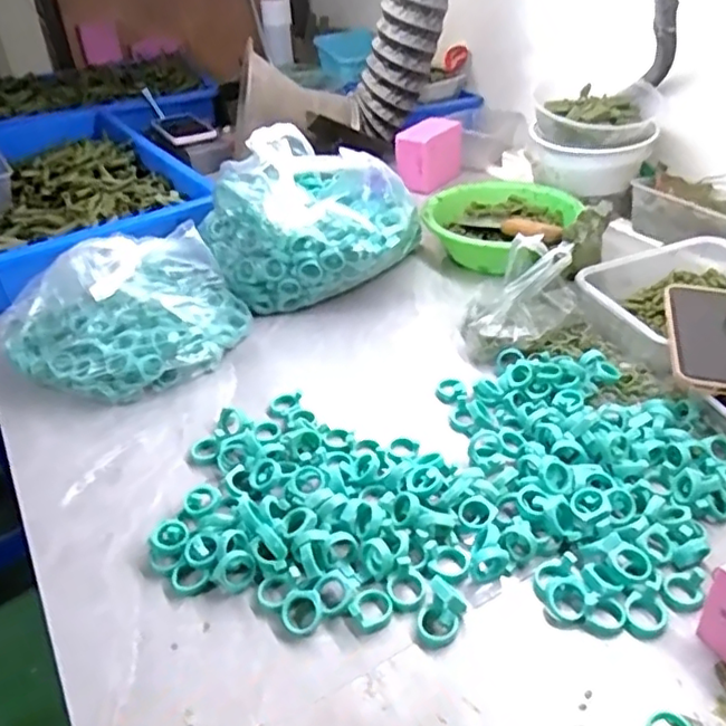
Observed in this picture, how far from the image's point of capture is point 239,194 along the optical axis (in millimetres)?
829

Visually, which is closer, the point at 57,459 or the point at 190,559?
the point at 190,559

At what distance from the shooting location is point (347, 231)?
747mm

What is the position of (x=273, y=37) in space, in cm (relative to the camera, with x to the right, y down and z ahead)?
(-20.4, -74.0, 153.9)

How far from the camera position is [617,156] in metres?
0.89

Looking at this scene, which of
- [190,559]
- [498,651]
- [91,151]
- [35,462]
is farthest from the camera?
[91,151]

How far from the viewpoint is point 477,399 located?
2.098 ft

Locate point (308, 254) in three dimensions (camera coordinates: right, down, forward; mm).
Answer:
(-60, -120, 748)

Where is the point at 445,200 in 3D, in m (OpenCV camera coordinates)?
(0.113, -0.224, 0.935)

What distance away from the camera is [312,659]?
44.5 centimetres

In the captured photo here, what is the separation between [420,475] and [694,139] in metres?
0.70

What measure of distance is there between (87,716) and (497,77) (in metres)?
1.24

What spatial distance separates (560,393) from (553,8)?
2.856 feet

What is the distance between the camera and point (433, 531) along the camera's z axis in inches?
20.15

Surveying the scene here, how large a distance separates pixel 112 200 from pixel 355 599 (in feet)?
2.49

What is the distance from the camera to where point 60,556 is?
1.737ft

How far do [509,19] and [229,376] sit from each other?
0.91 meters

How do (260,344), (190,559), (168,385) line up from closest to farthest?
(190,559)
(168,385)
(260,344)

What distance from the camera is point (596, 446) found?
56.1cm

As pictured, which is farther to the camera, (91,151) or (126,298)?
(91,151)

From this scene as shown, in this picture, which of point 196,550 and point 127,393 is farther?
point 127,393

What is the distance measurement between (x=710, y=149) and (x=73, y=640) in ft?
3.16

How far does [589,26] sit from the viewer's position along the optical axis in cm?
118.6
